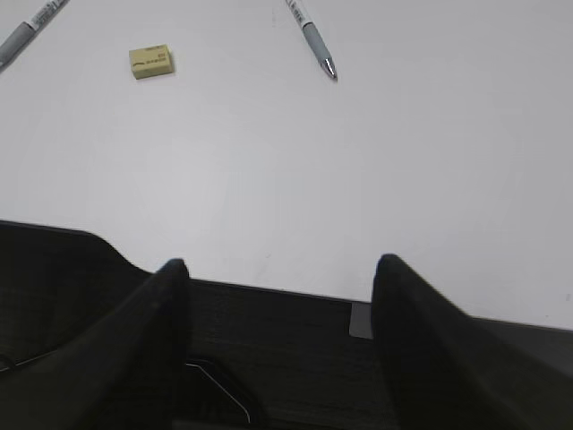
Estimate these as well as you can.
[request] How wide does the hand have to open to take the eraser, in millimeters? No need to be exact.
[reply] 33 millimeters
